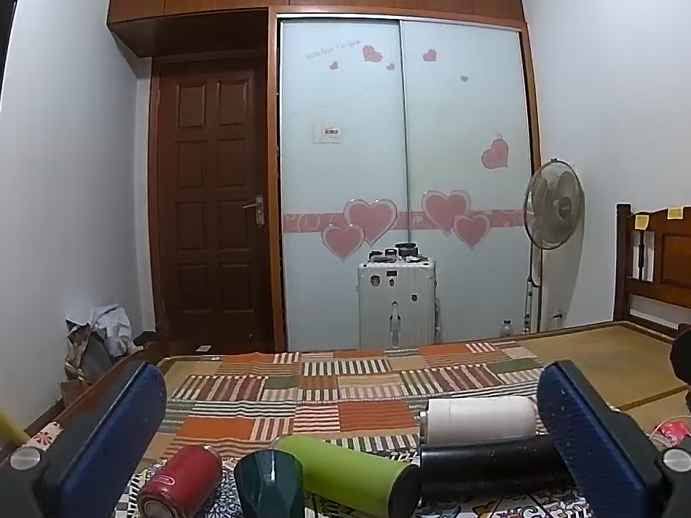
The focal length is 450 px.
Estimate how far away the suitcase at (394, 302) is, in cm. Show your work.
True size ≈ 35.9 cm
Opposite edges: (359, 304), (435, 301)
Size in the image = sqrt((435 - 359)^2 + (304 - 301)^2) = 76 px
Depth = focal length * true size / size in the image = 450 * 35.9 / 76 = 212.6 cm
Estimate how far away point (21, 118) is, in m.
1.413
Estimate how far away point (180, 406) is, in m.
1.095
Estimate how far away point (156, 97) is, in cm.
284.3
